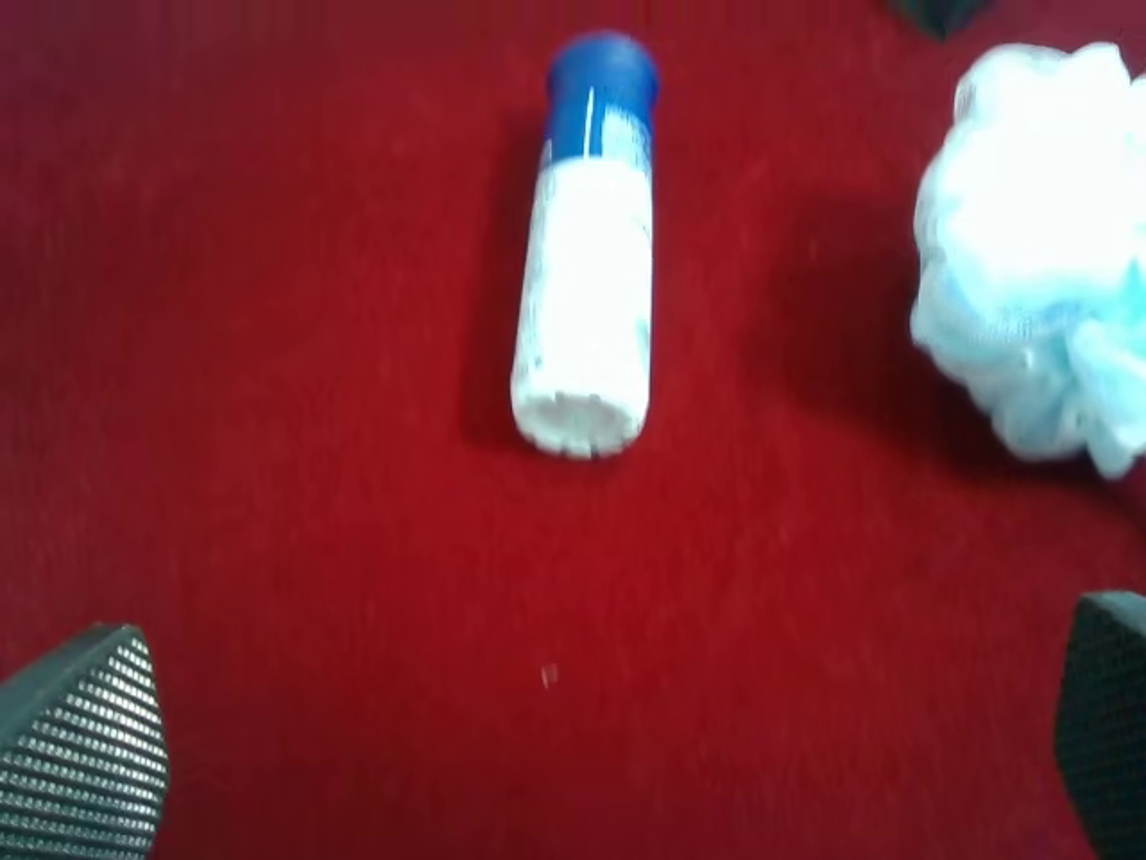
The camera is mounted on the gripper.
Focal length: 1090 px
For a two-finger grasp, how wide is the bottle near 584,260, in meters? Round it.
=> about 0.05 m
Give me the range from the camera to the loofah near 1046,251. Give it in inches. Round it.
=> about 14 in
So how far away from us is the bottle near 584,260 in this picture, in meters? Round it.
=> about 0.40 m
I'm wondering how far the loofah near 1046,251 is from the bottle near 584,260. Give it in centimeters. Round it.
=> about 15 cm
